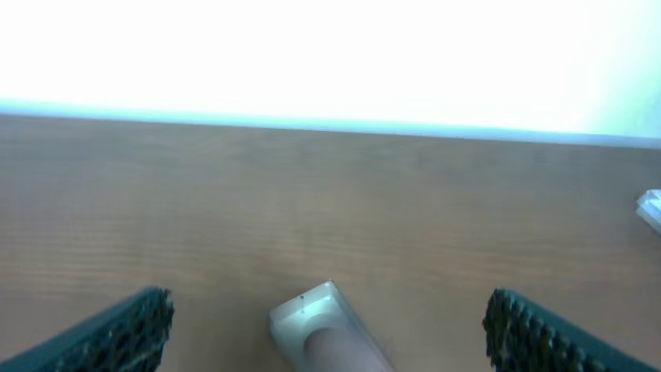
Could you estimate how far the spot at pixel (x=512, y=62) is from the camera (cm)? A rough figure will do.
61

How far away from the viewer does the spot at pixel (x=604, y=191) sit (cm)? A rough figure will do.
57

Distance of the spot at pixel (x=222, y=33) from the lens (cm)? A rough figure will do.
52

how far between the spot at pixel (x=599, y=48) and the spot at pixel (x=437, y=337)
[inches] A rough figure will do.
24

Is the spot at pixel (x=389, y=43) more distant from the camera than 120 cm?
No

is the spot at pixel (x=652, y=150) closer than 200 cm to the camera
Yes

